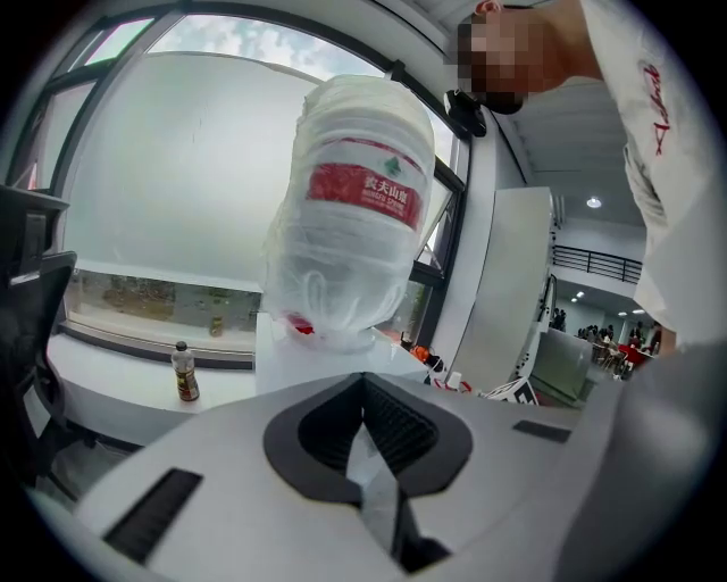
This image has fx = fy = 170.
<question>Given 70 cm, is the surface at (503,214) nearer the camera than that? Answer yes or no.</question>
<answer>No</answer>
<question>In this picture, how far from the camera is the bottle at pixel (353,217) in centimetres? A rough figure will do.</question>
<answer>20 cm, roughly.</answer>
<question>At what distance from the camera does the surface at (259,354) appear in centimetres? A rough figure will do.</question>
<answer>Estimated at 22 cm.</answer>
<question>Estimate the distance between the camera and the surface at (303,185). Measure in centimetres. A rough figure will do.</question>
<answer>Estimated at 21 cm.</answer>
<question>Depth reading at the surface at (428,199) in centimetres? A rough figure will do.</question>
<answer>I'd estimate 28 cm.</answer>
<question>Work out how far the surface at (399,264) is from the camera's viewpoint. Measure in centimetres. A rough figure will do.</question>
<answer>That's 25 cm.</answer>
